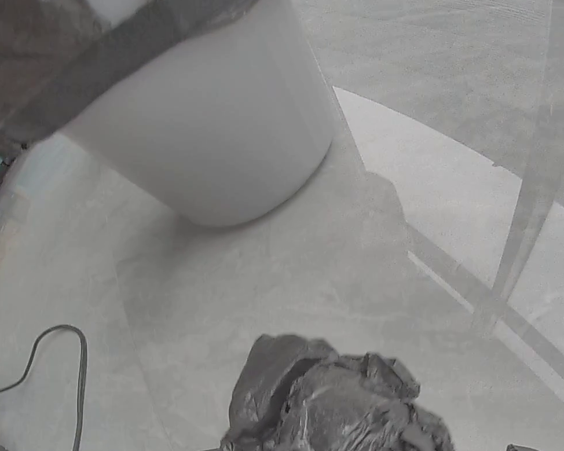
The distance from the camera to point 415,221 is 22.4 centimetres.
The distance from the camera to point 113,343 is 32.9 centimetres.
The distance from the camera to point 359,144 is 30.3 centimetres.
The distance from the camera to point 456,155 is 24.1 centimetres.
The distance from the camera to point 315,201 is 28.9 centimetres.
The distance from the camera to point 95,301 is 40.2 centimetres.
